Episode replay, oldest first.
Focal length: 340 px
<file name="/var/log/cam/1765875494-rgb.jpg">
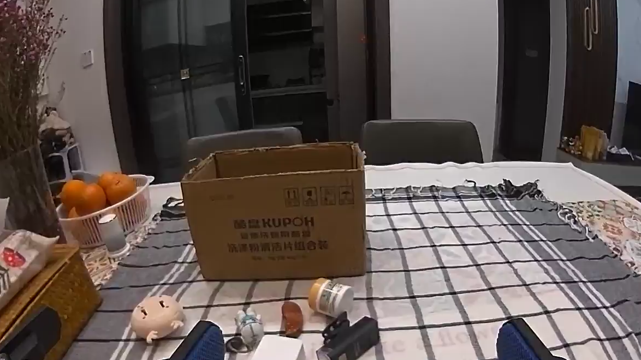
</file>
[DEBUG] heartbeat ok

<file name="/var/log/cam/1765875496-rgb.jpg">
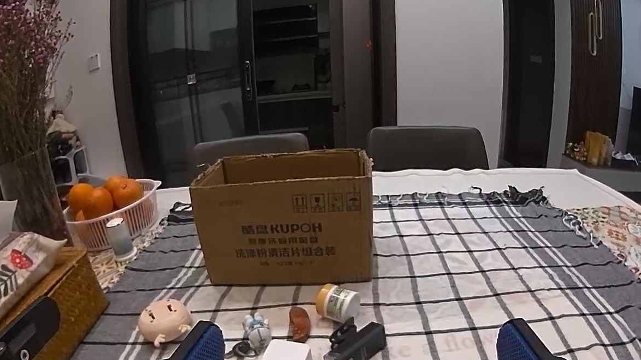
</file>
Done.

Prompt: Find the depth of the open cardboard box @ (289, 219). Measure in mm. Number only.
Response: 402

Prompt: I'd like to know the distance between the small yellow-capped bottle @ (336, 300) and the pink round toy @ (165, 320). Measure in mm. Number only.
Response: 202

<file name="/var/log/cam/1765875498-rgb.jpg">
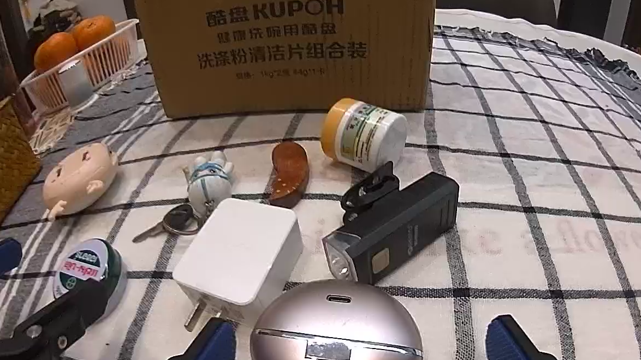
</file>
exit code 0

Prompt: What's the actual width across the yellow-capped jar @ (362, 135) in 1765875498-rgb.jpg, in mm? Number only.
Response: 50

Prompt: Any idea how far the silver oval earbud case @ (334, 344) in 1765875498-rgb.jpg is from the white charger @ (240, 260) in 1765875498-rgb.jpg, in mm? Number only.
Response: 58

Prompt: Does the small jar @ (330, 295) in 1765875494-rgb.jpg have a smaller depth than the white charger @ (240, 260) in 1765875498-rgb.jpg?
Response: no

